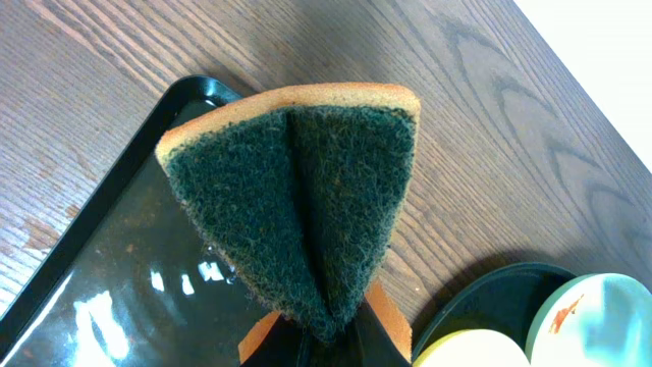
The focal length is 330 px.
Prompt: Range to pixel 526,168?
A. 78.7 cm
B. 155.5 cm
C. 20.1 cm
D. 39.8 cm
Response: D.

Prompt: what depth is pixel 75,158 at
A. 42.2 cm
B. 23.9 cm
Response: B.

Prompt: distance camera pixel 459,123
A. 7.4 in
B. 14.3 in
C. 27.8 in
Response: B.

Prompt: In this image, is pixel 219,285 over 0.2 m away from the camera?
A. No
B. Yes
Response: B.

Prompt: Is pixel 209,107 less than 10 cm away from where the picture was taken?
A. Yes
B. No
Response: B.

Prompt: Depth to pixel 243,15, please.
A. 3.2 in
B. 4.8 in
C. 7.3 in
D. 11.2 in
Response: D.

